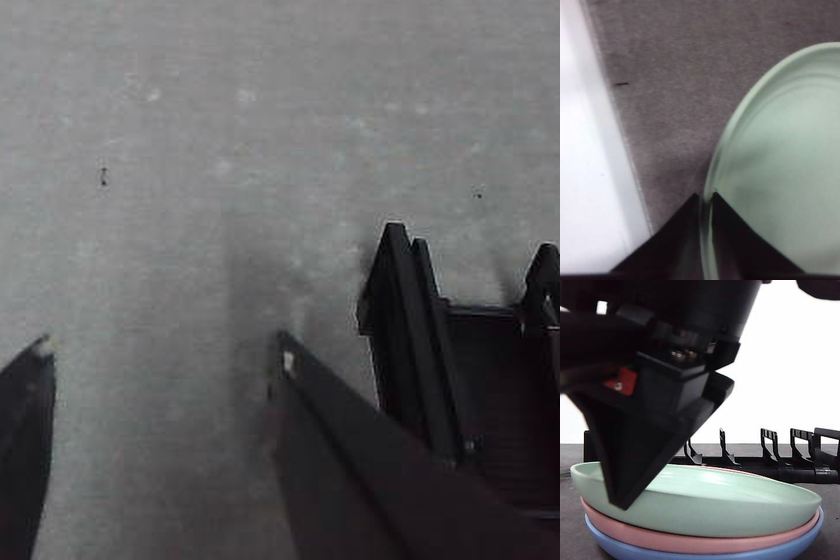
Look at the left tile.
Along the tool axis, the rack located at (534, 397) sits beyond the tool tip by 22.8 centimetres.
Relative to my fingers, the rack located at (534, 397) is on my right.
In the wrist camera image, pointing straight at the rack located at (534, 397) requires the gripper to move down.
